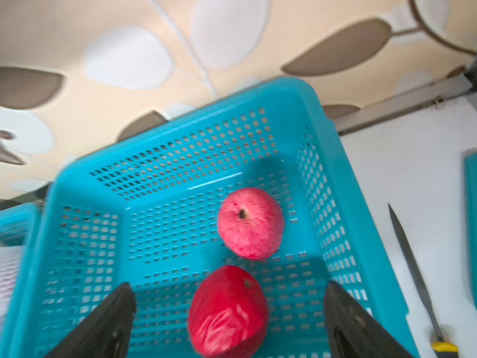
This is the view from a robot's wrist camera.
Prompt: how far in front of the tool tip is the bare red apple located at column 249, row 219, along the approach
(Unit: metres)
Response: 0.112 m

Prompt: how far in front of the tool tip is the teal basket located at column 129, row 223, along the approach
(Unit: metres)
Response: 0.224 m

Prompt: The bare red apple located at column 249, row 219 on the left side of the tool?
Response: no

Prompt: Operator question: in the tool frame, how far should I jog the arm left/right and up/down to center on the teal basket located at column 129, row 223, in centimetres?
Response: 15.3 cm to the left / 15.0 cm down

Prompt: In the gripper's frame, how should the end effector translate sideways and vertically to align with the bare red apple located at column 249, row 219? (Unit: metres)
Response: 0.024 m to the right / 0.051 m down

